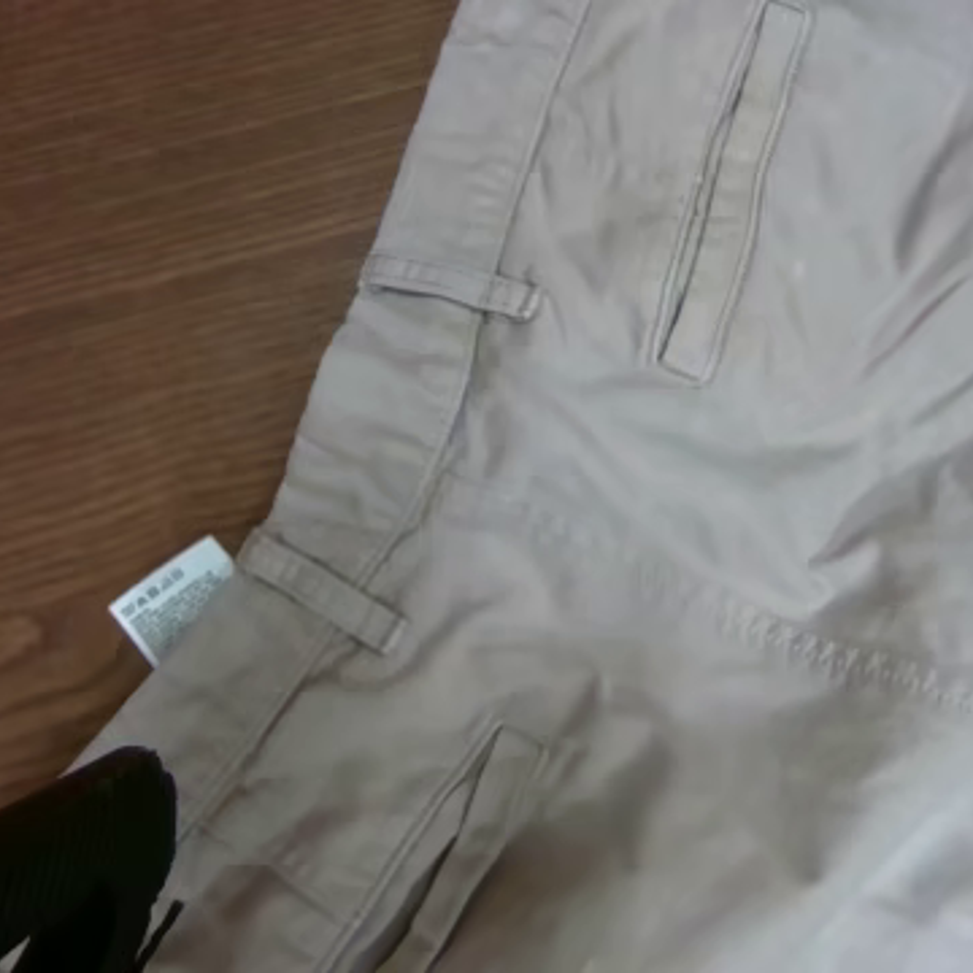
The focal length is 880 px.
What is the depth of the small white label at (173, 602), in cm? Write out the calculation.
True size ≈ 3.7 cm
Edge pixels: (131, 636), (229, 559)
Apparent size = √((229 - 131)² + (636 - 559)²) = 125 px
Distance = focal length · true size / apparent size = 880 · 3.7 / 125 = 26.0 cm
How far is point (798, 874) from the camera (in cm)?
29.0
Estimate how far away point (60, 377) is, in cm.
27.2
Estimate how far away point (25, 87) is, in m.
0.277
